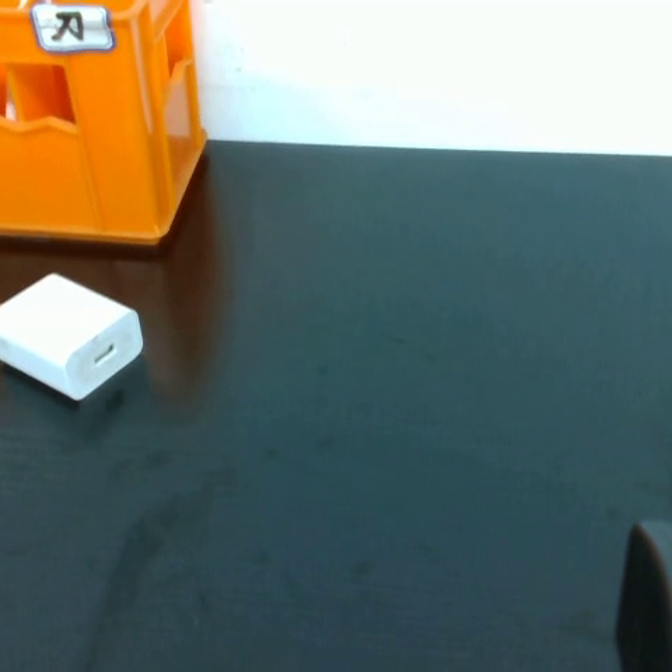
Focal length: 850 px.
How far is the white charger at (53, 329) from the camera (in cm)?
39.1
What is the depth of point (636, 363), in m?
0.437
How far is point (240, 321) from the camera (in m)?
0.451
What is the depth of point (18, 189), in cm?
48.0
